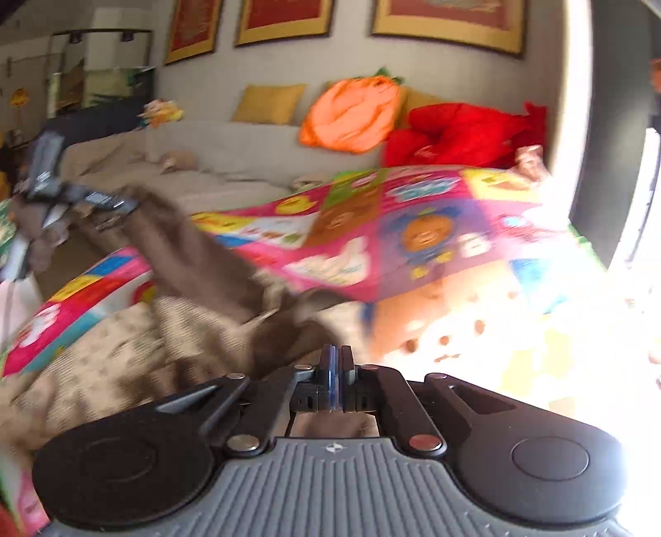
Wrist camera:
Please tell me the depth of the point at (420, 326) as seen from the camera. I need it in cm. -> Estimated at 37.5 cm.
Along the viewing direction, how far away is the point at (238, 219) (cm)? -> Looks like 84.2 cm.
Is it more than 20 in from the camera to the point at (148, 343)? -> no
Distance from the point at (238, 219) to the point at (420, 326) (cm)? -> They're about 64.3 cm apart.
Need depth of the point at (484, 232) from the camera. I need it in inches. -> Depth: 16.4 in.
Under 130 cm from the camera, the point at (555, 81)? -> yes
